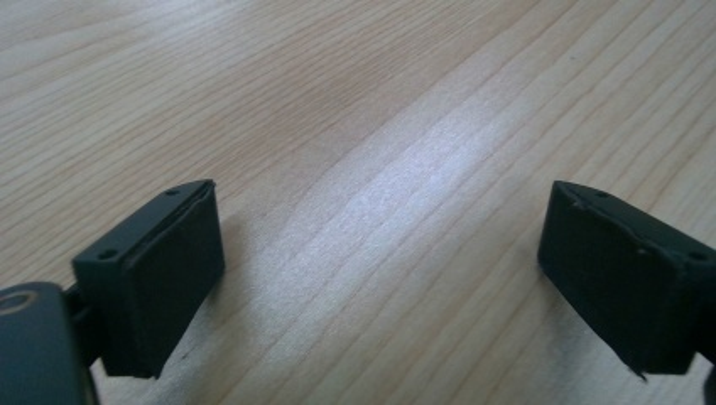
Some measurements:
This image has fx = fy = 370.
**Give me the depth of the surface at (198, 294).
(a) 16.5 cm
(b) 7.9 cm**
(b)

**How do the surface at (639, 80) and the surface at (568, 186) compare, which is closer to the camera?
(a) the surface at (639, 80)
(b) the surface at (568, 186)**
(b)

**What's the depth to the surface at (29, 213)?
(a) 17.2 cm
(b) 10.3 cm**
(b)

